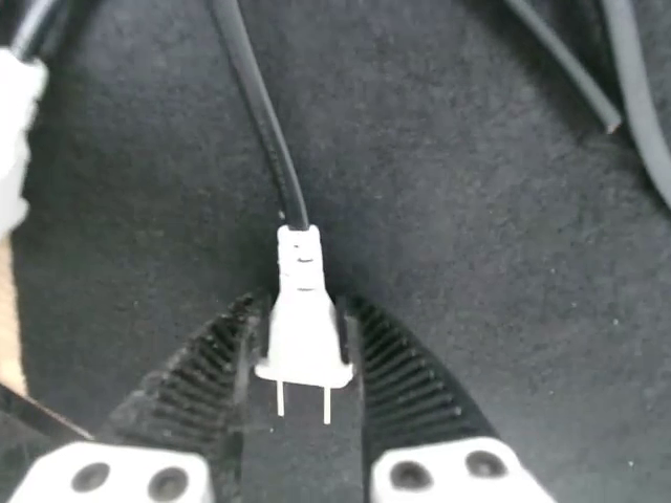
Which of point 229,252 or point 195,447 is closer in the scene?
point 195,447

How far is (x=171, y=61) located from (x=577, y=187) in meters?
0.087

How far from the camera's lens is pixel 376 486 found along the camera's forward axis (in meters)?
0.071

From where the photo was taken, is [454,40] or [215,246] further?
[215,246]

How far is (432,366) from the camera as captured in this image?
99mm

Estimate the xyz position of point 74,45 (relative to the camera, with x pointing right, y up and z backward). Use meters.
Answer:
(-0.049, 0.038, -0.092)

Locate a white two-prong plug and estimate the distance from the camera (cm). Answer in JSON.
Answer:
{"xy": [304, 335], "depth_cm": 11.5}

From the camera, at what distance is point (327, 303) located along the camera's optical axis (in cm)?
11.5

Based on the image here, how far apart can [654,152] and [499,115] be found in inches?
1.30

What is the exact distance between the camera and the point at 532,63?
0.293 feet

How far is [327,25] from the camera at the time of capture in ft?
0.284

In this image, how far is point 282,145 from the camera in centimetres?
9.8

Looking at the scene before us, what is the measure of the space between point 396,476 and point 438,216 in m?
0.055

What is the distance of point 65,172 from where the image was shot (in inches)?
4.06

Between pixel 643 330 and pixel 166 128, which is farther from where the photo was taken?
pixel 643 330

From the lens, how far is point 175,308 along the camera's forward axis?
12.2 centimetres

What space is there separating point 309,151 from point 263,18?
0.085 ft

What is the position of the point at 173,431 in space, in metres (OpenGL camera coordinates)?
(-0.027, -0.032, -0.083)
